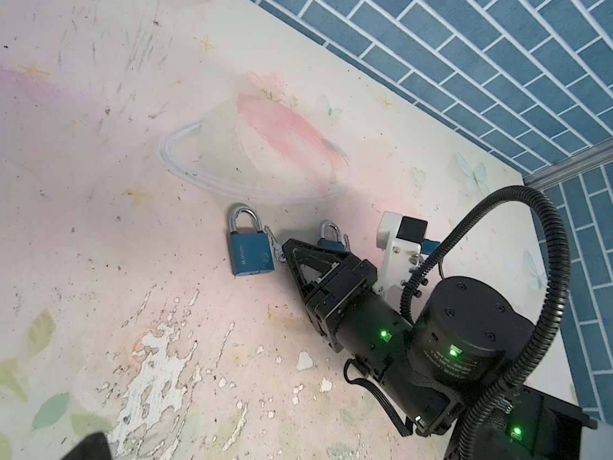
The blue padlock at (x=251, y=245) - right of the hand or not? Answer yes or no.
no

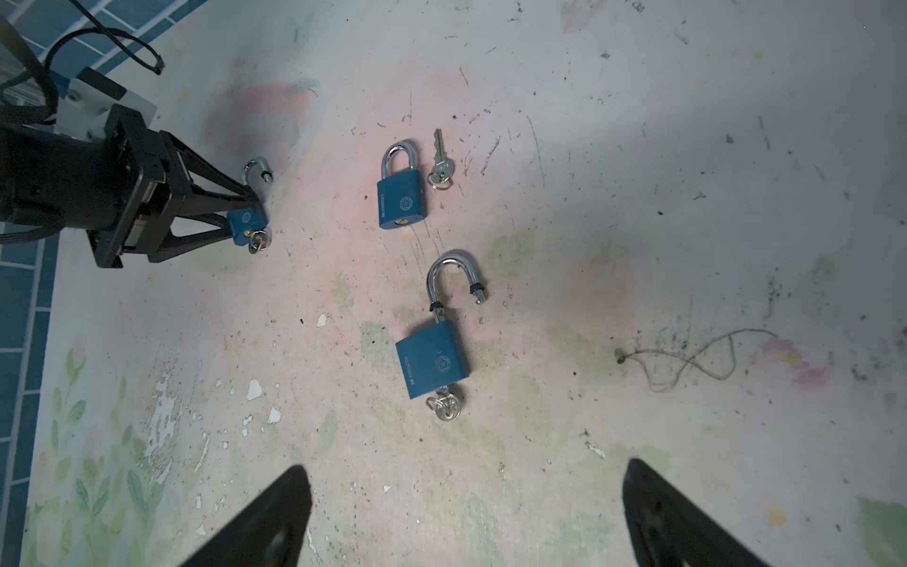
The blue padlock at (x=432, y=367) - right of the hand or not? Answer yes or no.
no

